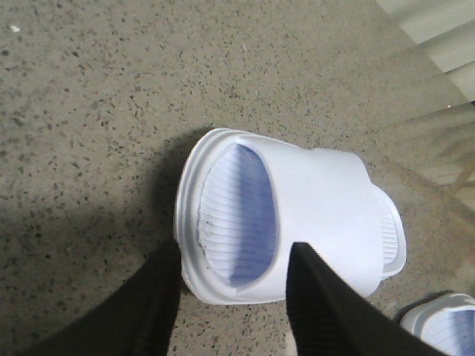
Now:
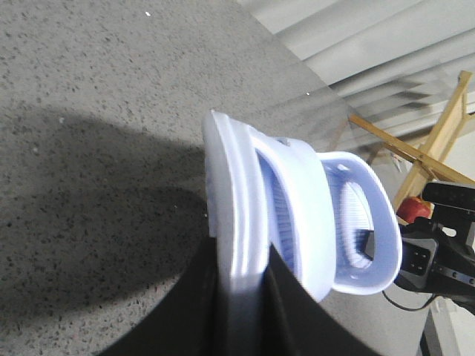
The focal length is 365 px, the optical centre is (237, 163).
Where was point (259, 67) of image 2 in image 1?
[402, 73]
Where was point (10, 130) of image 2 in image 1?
[226, 94]
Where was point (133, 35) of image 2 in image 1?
[304, 34]
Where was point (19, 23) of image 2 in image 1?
[234, 18]
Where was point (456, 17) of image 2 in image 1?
out of view
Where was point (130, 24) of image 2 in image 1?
[302, 25]
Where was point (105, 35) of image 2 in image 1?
[285, 33]
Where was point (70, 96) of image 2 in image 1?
[261, 76]
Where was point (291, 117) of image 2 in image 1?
[431, 126]
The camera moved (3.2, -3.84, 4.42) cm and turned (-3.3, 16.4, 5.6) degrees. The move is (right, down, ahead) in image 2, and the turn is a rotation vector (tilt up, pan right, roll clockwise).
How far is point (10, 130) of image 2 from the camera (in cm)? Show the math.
Same point in image 1: (226, 94)
Lens distortion: small
Corrected for the turn = (226, 94) rotated by (3.3, -16.4, -5.6) degrees = (108, 74)
Shift in x = 108 - 10 = 98 px
Pixels from centre = 108 - 237 = -129 px
Depth = (focal length * move right - pixels from centre * move ahead) / shift = (365 * 3.2 - (-129) * 4.42) / 98 = (1168 - (-570.18)) / 98 = 1738.18 / 98 = 17.7 cm
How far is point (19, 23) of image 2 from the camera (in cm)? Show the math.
Same point in image 1: (234, 18)
Lens distortion: small
Corrected for the turn = (234, 18) rotated by (3.3, -16.4, -5.6) degrees = (108, -9)
Shift in x = 108 - 19 = 89 px
Pixels from centre = 108 - 237 = -129 px
Depth = (focal length * move right - pixels from centre * move ahead) / shift = (365 * 3.2 - (-129) * 4.42) / 89 = (1168 - (-570.18)) / 89 = 1738.18 / 89 = 19.5 cm
